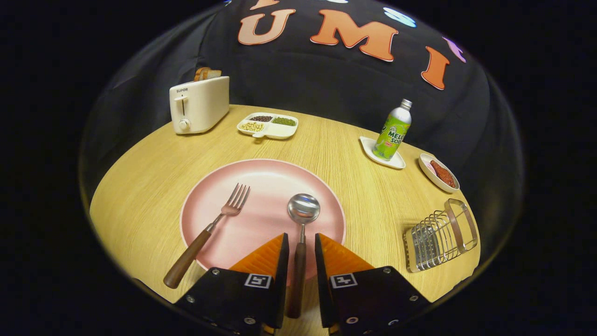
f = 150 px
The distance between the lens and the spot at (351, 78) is 19.7 in.
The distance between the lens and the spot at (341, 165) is 12.4 in.
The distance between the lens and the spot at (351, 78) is 19.7 in.
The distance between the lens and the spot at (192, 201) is 6.1 in.
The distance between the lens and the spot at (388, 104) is 21.2 in.
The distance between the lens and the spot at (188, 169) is 8.9 in.
